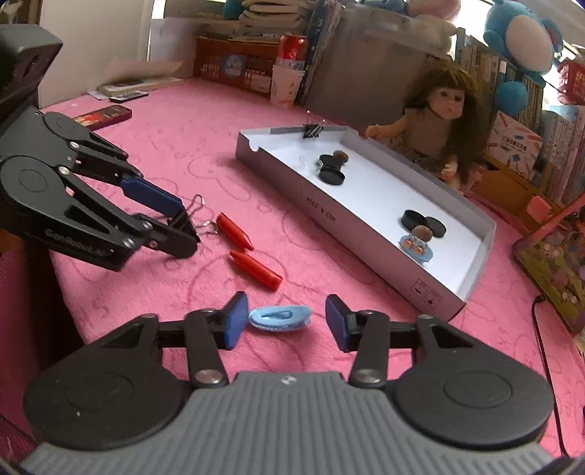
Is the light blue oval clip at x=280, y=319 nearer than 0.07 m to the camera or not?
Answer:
no
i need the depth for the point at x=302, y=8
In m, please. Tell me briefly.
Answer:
Estimated at 0.496 m.
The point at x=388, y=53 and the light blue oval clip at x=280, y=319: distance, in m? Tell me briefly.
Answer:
Just about 0.588 m.
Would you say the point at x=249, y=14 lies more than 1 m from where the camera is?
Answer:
no
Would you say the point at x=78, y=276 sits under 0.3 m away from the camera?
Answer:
yes
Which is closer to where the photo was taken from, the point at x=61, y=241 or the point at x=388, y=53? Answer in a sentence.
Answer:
That would be the point at x=61, y=241.
